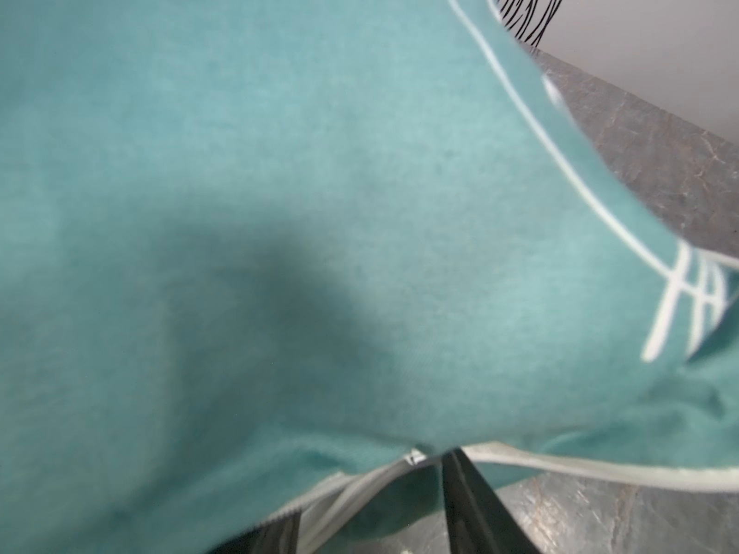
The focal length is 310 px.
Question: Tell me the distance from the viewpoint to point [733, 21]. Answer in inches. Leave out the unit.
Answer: 12.2

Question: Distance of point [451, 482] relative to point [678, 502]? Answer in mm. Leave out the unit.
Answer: 155

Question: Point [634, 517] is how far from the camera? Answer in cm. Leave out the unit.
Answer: 14.5

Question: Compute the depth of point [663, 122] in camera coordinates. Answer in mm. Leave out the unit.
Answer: 334

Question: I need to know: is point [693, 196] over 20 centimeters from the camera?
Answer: yes

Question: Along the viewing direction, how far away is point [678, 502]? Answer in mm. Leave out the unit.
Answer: 149

